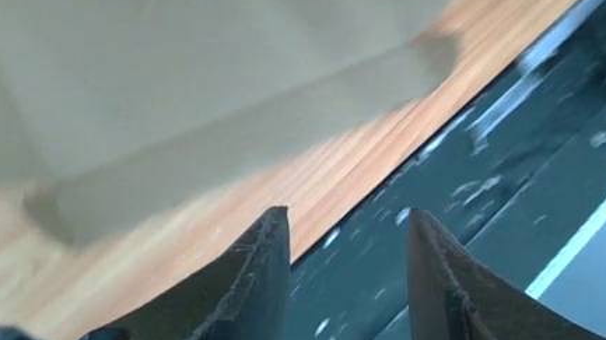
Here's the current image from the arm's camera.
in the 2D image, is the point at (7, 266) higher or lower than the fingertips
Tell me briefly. The point at (7, 266) is lower in the 2D image.
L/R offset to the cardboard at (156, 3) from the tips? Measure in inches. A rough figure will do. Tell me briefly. About 3 inches left.
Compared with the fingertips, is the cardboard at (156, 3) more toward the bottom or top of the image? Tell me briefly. The cardboard at (156, 3) is nearer the top of the image than the fingertips.
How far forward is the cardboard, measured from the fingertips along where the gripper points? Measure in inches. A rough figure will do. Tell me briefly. Approx. 5 inches.
